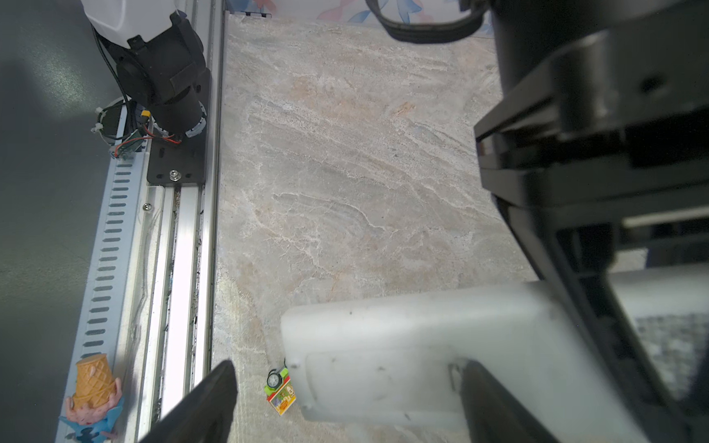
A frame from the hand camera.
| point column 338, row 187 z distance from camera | 16.5 inches. |
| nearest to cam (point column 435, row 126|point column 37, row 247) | Point column 37, row 247. |
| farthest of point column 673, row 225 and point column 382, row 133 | Point column 382, row 133. |
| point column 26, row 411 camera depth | 10.2 inches. |
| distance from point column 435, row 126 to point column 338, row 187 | 8.9 inches. |
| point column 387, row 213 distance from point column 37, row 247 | 17.0 inches. |
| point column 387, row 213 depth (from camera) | 16.5 inches. |
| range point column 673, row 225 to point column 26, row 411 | 18.4 inches. |
